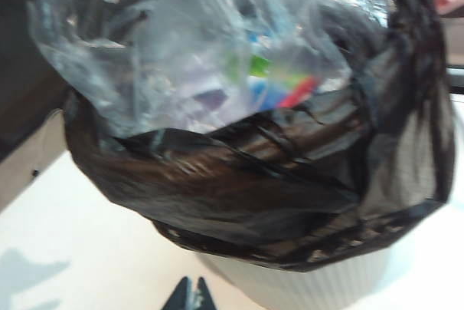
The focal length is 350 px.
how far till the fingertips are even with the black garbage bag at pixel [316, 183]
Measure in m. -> The black garbage bag at pixel [316, 183]: 0.064 m.
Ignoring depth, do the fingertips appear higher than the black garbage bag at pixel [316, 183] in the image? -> No.
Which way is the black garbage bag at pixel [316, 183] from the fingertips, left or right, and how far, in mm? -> 49 mm right, more or less.
